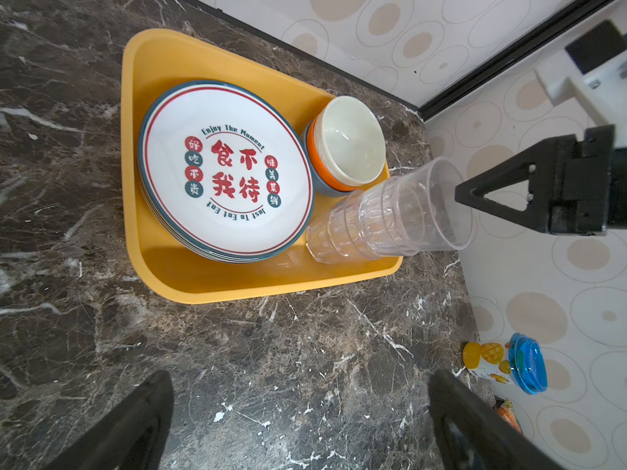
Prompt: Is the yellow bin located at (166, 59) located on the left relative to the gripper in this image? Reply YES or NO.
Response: YES

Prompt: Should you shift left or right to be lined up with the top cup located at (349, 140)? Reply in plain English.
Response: To grasp the top cup located at (349, 140), the jaws have to slide right.

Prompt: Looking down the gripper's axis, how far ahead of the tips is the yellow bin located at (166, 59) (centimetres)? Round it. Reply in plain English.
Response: To be level with the yellow bin located at (166, 59), the gripper must still advance 25 cm.

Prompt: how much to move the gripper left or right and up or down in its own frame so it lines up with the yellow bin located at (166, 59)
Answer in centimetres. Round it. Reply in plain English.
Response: The sideways and vertical offset from the gripper's axis to the yellow bin located at (166, 59) is 13 cm left and 12 cm up.

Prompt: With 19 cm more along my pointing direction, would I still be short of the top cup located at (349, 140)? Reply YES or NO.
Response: YES

